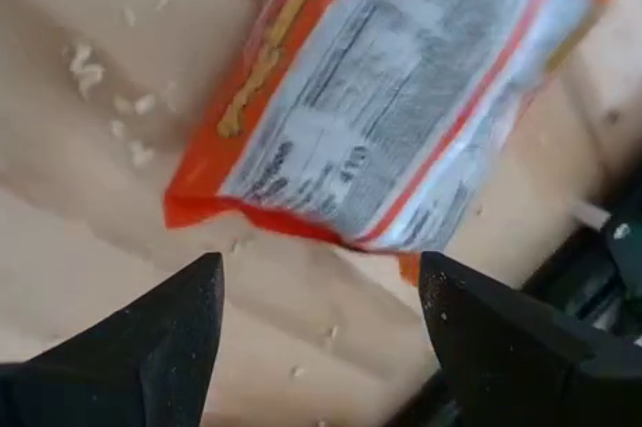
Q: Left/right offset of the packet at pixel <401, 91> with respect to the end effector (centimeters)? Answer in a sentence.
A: The lateral offset of the packet at pixel <401, 91> from the gripper fingertips is 2.5 centimetres to the right.
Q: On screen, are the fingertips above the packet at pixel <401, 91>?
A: No.
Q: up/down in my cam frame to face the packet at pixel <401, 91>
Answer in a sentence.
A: Pointing the TCP at the packet at pixel <401, 91> means moving it in the image up.
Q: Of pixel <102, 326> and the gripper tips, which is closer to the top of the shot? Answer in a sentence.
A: The gripper tips are closer to the top edge than pixel <102, 326>.
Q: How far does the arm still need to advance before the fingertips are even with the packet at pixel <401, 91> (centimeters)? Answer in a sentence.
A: The packet at pixel <401, 91> lies ahead of the gripper tips, along the gripper axis, by 4.3 centimetres.
